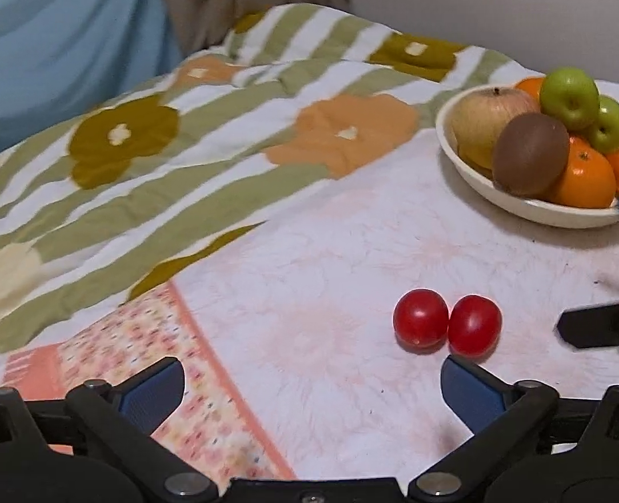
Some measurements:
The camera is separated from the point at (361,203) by 13 in.
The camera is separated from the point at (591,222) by 9 in.
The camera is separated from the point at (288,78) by 33 in.
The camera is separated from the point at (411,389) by 8 in.
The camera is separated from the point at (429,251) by 11 in.
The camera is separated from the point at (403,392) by 8 in.
